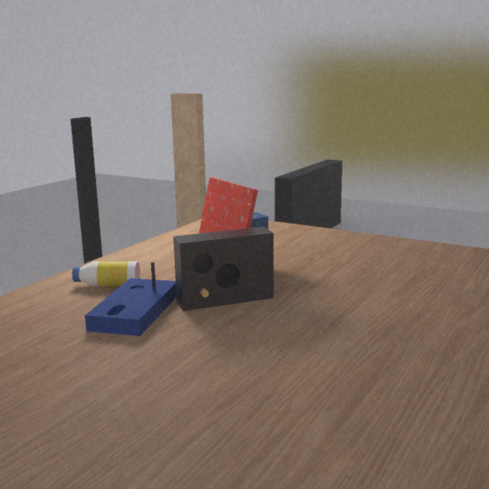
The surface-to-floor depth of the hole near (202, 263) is 2.0 cm.
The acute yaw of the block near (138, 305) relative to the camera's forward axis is 14 degrees.
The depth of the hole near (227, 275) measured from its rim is 3.2 cm.
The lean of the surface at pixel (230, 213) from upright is 15 degrees.
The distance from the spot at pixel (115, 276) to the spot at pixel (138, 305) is 16.3 cm.
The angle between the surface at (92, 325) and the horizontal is 90 degrees.
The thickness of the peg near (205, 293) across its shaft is 1.2 cm.
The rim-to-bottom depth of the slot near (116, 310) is 1.0 cm.
